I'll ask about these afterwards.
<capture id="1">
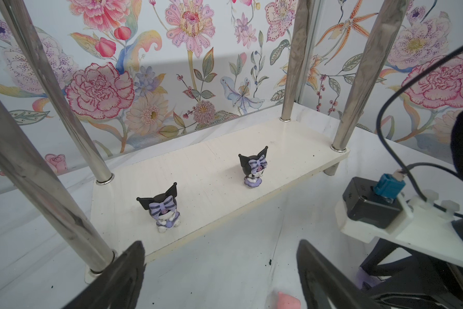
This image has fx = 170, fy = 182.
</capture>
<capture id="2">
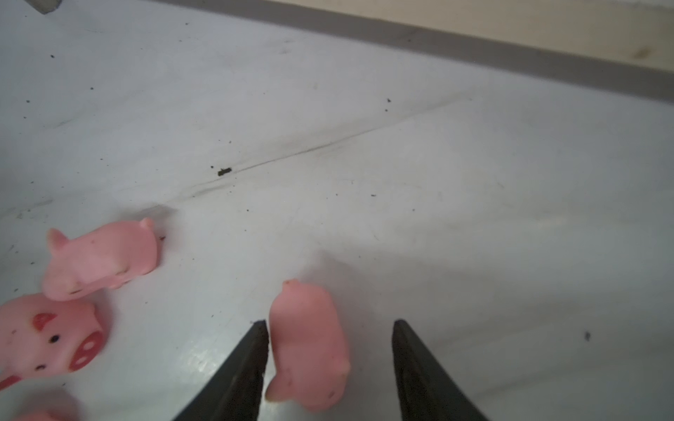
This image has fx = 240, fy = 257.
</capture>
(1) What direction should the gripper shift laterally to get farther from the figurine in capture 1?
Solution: right
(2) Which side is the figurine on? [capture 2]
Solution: left
